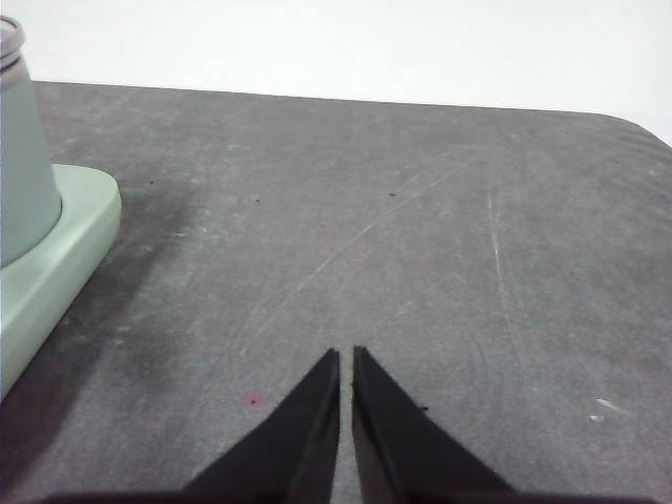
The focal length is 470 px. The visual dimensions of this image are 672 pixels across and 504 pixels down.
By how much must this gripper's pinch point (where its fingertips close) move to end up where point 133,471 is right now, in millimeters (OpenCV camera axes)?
(-96, 71, 92)

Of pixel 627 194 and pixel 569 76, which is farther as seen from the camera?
pixel 569 76

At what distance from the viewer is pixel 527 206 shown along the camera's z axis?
0.458 metres

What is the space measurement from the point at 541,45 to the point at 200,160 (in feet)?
1.527

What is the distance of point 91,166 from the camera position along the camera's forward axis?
0.464 m

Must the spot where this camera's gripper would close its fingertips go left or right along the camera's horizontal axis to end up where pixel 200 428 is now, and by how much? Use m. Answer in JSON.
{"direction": "left", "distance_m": 0.073}

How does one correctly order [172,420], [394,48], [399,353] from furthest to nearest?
[394,48] → [399,353] → [172,420]

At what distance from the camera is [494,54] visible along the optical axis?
637 mm

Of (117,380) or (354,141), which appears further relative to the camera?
(354,141)

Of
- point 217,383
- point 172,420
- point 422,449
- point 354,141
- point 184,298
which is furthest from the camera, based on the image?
point 354,141

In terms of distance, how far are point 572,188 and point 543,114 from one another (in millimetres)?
247

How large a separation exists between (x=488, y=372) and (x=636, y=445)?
81mm

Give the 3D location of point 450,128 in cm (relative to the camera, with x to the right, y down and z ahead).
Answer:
(14.1, -16.1, 62.6)

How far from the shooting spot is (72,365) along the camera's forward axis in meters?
0.262

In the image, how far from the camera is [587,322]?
0.325 m

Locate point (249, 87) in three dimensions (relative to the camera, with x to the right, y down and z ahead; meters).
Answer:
(-0.137, -0.234, 0.682)

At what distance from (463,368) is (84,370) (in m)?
0.214

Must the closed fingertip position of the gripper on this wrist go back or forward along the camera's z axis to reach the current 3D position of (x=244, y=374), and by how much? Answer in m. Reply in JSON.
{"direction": "forward", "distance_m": 0.143}

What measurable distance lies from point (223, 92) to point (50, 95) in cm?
22.1

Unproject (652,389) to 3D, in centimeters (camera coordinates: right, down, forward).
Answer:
(18.2, 8.2, 28.0)

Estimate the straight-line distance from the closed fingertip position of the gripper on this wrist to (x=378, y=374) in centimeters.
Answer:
2.0

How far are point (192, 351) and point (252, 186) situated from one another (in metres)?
0.214

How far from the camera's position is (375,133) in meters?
0.594

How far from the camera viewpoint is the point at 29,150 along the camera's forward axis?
245 millimetres

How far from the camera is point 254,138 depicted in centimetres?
55.4

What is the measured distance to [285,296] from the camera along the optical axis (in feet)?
1.064

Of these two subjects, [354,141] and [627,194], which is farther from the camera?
[354,141]
